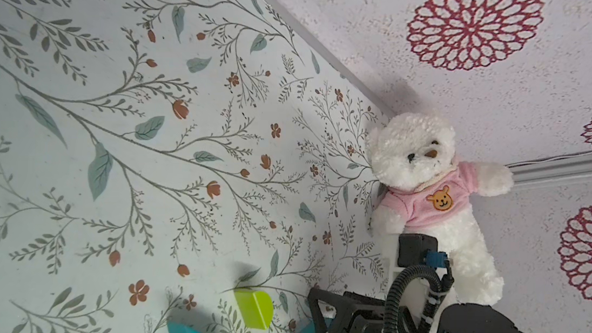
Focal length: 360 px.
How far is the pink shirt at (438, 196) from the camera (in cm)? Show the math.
Actual span ≈ 13.3 cm
Edge pixels: (396, 212), (476, 182)
Apparent span = √((476 - 396)² + (212 - 182)²) = 85 px
Depth = focal length · actual span / apparent span = 360 · 13.3 / 85 = 56.3 cm
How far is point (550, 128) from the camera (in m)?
0.696
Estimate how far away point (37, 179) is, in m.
0.245
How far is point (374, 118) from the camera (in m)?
0.602
